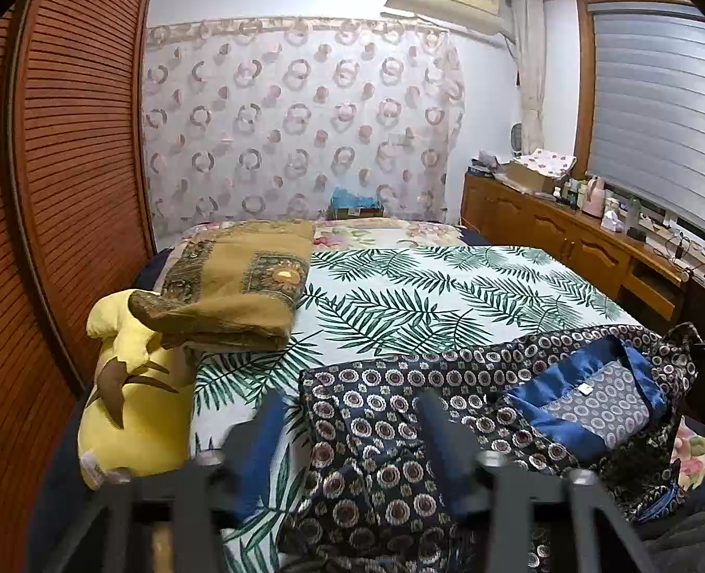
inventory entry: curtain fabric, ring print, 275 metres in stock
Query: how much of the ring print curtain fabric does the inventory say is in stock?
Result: the inventory lists 275 metres in stock.
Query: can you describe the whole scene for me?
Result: it's a bedroom with a big bed, and a dark patterned garment is spread out on it near a folded brown blanket. a yellow plush toy sits on the left by slatted brown doors, and a wooden cabinet with assorted items runs along the right under a window with a blind. a gripper's blurry fingers show at the bottom.
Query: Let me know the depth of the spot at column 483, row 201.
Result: 2.175 m
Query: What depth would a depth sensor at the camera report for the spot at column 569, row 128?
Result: 1.655 m
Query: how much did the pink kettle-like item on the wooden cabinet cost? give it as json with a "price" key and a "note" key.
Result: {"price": null, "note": "can't tell the price from a photo"}
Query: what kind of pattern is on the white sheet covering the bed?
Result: green palm-like leaves
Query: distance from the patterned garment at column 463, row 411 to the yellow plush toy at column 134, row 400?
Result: 0.376 m
